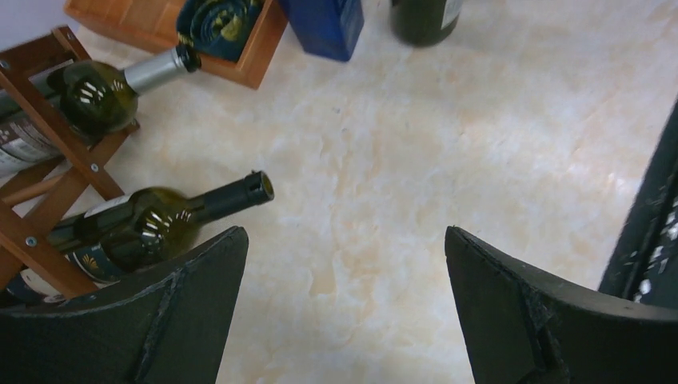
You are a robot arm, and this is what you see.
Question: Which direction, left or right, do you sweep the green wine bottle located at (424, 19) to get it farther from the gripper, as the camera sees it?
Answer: right

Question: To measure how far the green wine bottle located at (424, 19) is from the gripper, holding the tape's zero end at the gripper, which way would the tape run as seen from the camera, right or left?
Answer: right

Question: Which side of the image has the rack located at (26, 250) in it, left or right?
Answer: left

